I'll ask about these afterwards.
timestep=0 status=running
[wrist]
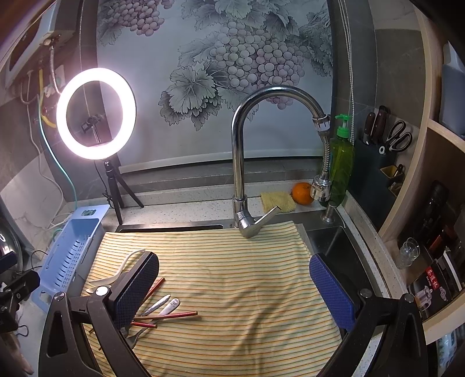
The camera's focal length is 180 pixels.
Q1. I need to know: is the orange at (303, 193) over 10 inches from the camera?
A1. yes

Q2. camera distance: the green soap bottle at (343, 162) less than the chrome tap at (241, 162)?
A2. no

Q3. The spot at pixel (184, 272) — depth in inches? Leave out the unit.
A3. 13.3

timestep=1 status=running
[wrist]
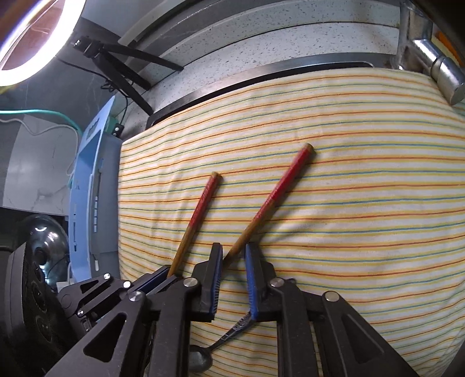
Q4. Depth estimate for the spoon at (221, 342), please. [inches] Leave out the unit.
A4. 4.8

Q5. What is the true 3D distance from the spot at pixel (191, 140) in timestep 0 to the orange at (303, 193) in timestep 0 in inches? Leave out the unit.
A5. 14.8

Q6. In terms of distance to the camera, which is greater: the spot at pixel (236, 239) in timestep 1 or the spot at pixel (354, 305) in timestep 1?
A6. spot at pixel (236, 239) in timestep 1

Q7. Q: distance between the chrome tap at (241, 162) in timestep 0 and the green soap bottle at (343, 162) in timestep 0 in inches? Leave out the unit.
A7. 11.3

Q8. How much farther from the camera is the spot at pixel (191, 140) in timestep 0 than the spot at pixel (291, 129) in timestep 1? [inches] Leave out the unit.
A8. 16.2

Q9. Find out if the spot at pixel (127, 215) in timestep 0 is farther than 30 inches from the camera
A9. no

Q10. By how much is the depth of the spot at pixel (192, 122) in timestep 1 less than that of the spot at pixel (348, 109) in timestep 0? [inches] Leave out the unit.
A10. 9.5

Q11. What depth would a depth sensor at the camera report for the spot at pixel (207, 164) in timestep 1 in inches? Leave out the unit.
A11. 5.9

